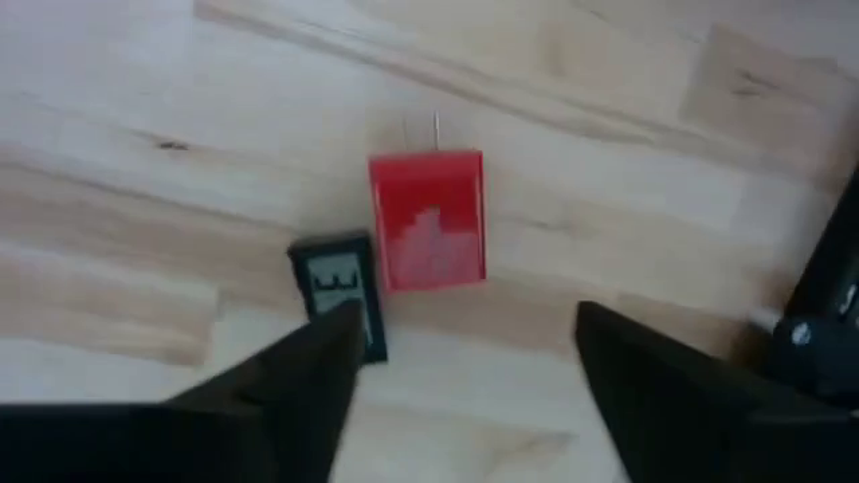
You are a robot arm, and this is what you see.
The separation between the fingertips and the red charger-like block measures 3 in.
